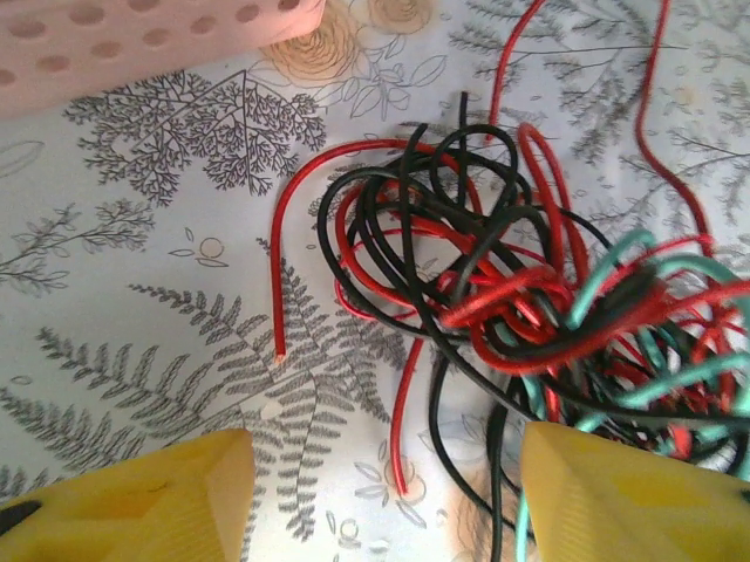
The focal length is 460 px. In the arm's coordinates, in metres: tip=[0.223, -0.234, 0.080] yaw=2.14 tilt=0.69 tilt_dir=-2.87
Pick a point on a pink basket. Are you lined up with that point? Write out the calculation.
Pink basket: at (66, 49)
Spot straight below the gripper: (341, 420)
Error right in the image ≈ -0.085 m
Error up in the image ≈ 0.107 m
Image right, in the arm's axes = (cos(yaw), sin(yaw)) = (cos(2.14), sin(2.14)) = (-0.539, 0.842)
Image up, in the arm's axes = (-sin(yaw), cos(yaw)) = (-0.842, -0.539)
Move = error right × image right + error up × image up = -0.085 × (-0.539, 0.842) + 0.107 × (-0.842, -0.539) = (-0.044, -0.129) m
New position = tip + move = (0.223, -0.234) + (-0.044, -0.129) = (0.179, -0.363) m
Length of the move = √((-0.044)² + (-0.129)²) = 0.136 m
Lined up (within 0.02 m)? 0.136 ≥ 0.02, so no
